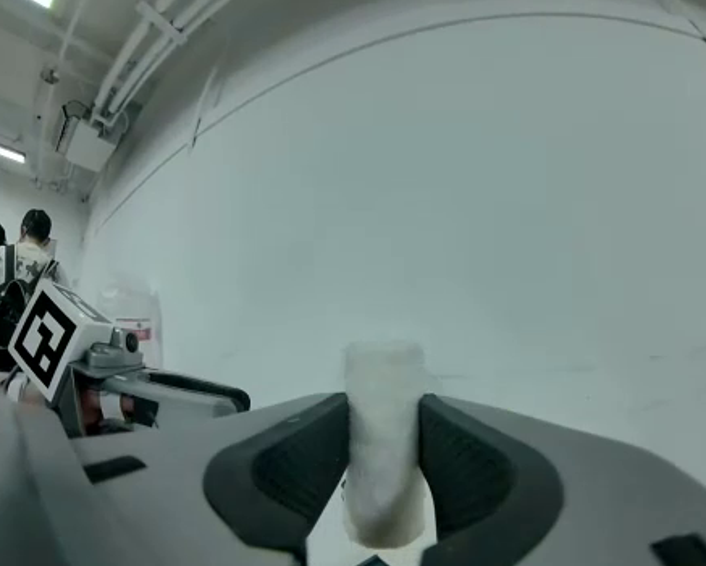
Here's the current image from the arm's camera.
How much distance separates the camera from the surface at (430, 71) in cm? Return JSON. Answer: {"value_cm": 59.5}
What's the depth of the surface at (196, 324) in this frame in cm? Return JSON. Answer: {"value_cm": 94.3}
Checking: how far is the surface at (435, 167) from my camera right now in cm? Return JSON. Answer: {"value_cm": 55.7}
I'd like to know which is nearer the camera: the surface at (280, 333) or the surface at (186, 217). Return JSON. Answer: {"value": "surface at (280, 333)"}
